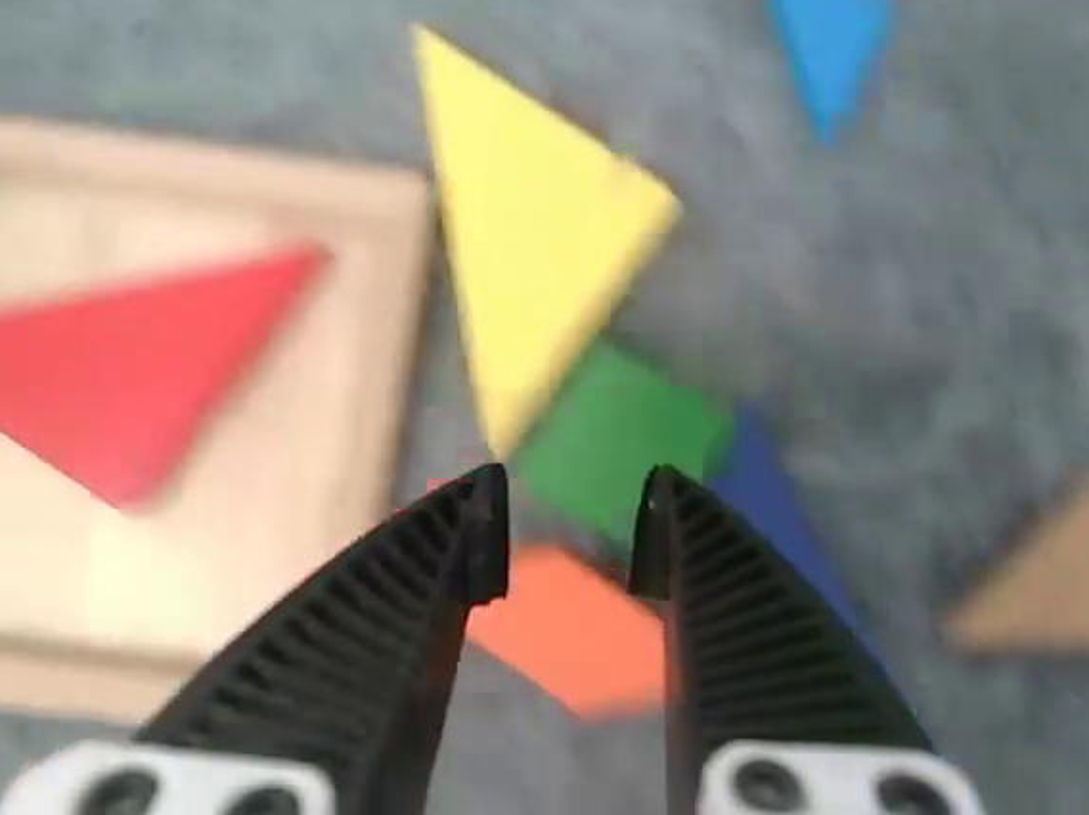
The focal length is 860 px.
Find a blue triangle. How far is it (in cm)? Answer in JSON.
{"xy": [825, 31], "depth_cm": 19.3}
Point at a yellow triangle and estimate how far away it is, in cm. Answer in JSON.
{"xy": [529, 232], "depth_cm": 18.7}
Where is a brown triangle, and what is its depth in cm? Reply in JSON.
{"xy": [1047, 584], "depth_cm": 18.4}
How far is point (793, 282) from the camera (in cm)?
19.4
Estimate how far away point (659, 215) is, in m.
0.187
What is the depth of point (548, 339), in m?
0.184
